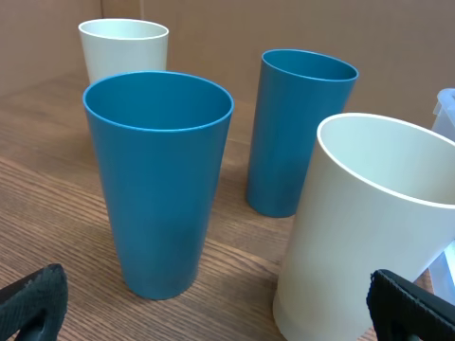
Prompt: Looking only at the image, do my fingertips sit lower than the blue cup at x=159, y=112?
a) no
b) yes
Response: b

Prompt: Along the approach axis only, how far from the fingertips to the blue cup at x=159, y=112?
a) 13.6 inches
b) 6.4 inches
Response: b

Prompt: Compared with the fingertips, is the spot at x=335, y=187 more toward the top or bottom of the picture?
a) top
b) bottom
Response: a

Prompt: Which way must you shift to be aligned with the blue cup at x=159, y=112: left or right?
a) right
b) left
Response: b

